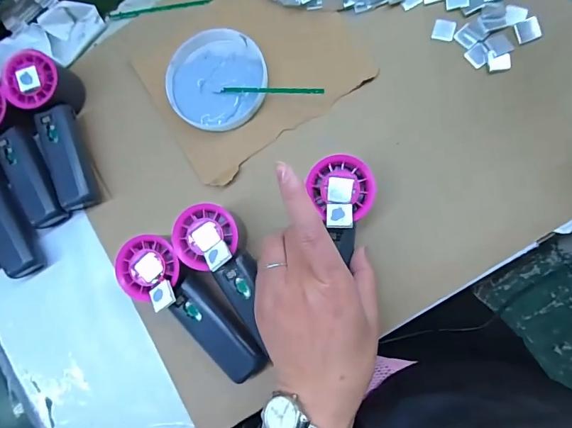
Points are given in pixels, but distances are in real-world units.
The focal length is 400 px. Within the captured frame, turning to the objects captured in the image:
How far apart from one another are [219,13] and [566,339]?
3.517 ft

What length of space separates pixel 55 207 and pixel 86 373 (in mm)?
170

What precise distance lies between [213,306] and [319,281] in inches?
5.11

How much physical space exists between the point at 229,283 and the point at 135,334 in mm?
123

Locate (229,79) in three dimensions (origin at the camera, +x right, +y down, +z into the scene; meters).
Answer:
(-0.057, -0.137, 0.405)

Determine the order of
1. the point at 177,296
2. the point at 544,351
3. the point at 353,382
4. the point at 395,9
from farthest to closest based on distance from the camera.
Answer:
the point at 544,351 → the point at 395,9 → the point at 177,296 → the point at 353,382

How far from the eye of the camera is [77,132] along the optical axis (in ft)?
1.356

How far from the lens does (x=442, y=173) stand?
0.374 m

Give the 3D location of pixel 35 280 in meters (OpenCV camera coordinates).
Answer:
(-0.262, 0.070, 0.417)

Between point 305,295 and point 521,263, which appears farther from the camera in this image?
point 521,263

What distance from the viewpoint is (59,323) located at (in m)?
0.413

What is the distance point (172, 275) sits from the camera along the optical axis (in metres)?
0.343

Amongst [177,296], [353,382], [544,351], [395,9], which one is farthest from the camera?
[544,351]

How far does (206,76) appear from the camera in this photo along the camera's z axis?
41.0cm

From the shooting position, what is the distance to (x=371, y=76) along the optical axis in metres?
0.385

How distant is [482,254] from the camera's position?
0.362 meters

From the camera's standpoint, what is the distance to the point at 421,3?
39.1 centimetres

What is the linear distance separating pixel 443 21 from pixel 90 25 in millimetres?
374

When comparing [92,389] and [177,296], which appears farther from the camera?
[92,389]

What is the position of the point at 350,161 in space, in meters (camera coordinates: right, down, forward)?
(0.053, -0.044, 0.329)

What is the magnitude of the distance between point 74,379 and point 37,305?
0.283 feet

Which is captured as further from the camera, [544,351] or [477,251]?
[544,351]

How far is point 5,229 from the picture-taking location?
1.296ft
